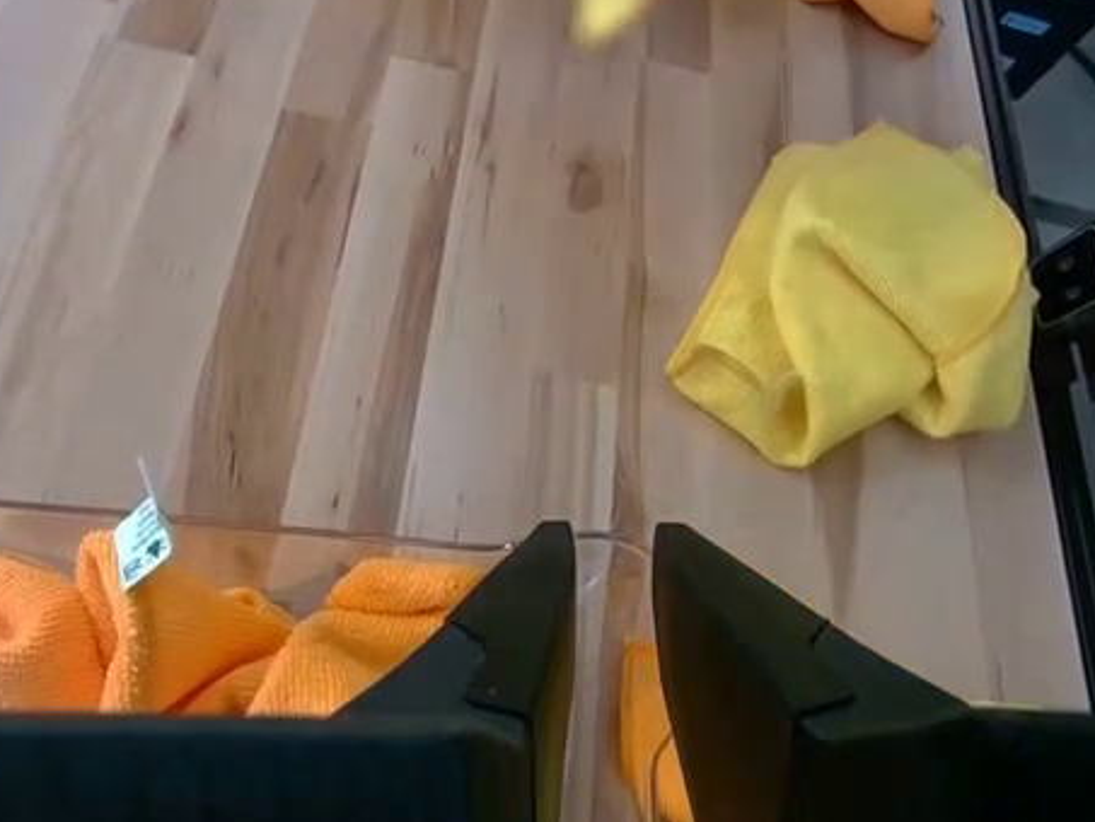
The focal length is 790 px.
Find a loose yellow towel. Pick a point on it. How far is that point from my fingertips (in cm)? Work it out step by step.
Where the fingertips would meet: pixel (622, 564), depth ≈ 11.0 cm
Loose yellow towel: pixel (866, 288), depth ≈ 36.3 cm
Forward = object depth - fingertip depth = 36.3 - 11.0 = 25.3 cm
Right of the fingertips ≈ 13.7 cm
Down from the fingertips ≈ -8.4 cm
Distance = √(forward² + right² + down²) = √(25.3² + 13.7² + (-8.4)²) = 30.0 cm
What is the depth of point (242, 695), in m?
0.22
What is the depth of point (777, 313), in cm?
36.4
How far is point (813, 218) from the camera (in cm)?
35.8
